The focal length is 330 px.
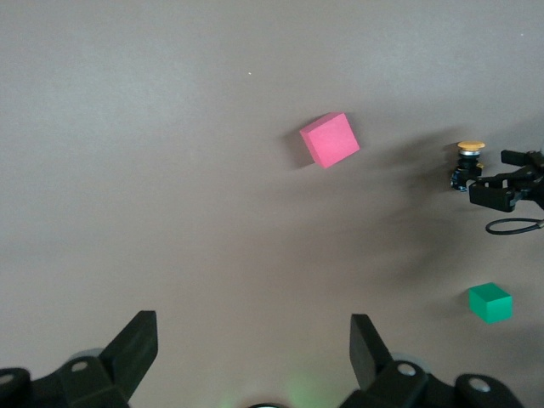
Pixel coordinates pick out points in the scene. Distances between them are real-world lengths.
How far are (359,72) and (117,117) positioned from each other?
0.374m

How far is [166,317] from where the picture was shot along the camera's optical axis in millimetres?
593

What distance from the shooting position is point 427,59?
1.682ft

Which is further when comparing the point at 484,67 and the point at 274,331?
the point at 274,331

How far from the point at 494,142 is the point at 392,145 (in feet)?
0.608

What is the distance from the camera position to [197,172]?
525 mm

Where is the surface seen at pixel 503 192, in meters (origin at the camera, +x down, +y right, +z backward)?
(-0.021, 0.320, -0.456)

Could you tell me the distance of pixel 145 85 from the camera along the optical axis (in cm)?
48.0

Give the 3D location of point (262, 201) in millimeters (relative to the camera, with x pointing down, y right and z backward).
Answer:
(-10, -21, -550)

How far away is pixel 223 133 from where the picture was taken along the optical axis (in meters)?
0.512

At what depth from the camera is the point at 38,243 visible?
0.530 meters

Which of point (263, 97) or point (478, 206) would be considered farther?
point (478, 206)

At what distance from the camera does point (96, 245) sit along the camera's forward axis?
0.541m

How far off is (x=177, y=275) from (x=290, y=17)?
0.450 metres

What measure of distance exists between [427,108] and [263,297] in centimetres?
43.0

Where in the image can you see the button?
(467, 162)

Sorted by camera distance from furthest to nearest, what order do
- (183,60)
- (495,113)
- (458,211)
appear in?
1. (458,211)
2. (495,113)
3. (183,60)

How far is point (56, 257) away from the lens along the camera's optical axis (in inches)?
21.24
